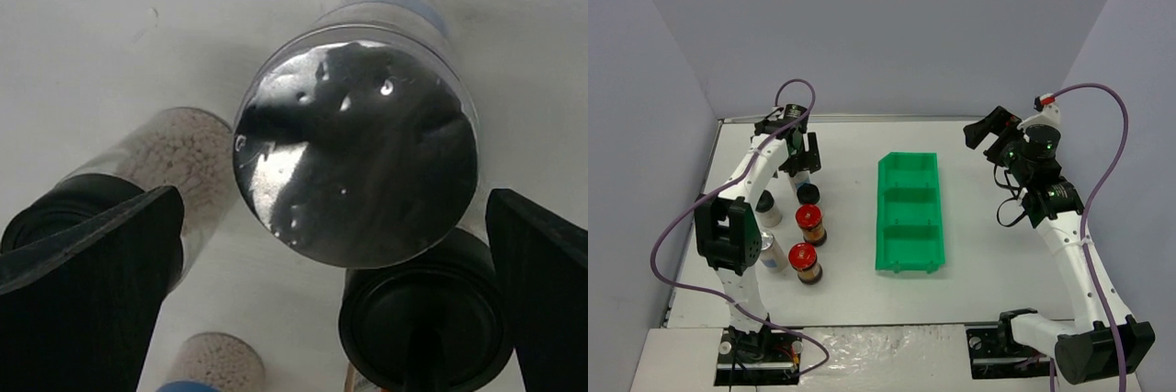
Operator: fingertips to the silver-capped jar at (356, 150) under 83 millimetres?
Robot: Yes.
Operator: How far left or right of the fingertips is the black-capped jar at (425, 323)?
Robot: 30 millimetres right.
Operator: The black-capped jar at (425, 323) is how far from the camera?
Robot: 178 millimetres.
